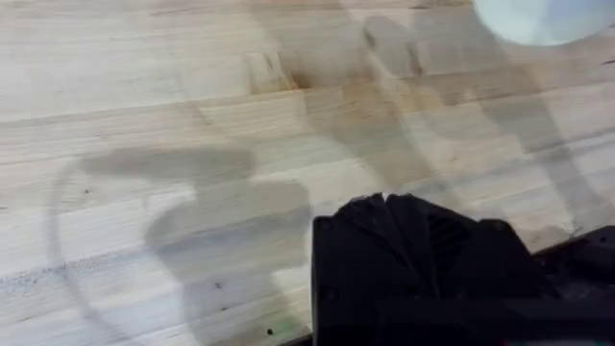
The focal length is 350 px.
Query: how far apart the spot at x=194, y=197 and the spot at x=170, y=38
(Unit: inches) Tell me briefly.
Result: roughly 6.6 inches
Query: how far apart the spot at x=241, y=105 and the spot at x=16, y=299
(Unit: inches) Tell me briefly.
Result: roughly 11.1 inches
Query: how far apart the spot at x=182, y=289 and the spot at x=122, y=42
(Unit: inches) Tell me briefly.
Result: roughly 10.2 inches
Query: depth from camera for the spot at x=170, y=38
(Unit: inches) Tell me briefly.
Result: The camera is 14.4 inches from the spot at x=170, y=38.
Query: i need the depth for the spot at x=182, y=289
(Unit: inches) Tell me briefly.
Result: I'd estimate 14.5 inches.
